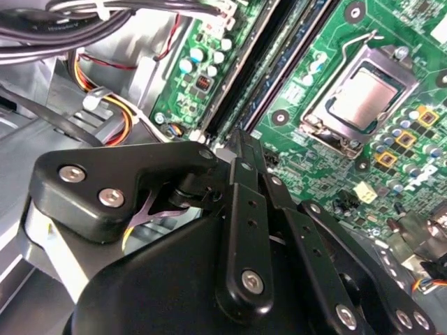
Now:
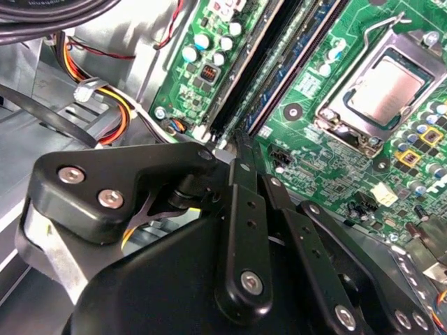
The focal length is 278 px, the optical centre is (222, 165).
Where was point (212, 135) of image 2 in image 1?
[206, 138]
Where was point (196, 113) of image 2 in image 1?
[192, 118]
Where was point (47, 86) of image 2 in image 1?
[57, 94]
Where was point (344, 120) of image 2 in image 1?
[327, 125]
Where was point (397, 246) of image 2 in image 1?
[379, 241]
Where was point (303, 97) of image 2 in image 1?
[289, 104]
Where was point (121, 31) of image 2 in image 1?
[124, 43]
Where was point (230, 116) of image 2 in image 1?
[223, 122]
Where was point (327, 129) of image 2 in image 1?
[312, 133]
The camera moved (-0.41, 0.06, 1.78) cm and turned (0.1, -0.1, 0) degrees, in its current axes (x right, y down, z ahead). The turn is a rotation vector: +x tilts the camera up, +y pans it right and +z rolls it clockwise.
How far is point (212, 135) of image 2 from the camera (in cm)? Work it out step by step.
Match in image 1: (206, 138)
Lens distortion: small
Corrected for the turn = (206, 138) rotated by (-0.1, 0.1, 0) degrees = (206, 138)
Disparity in x = 206 - 212 = -6 px, too small to triangulate
Depth by eye: about 17.1 cm
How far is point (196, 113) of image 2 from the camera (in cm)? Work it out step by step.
Match in image 1: (192, 118)
Lens distortion: small
Corrected for the turn = (192, 118) rotated by (-0.1, 0.1, 0) degrees = (192, 119)
Disparity in y = 119 - 113 = 6 px, too small to triangulate
Depth by eye: about 18.0 cm
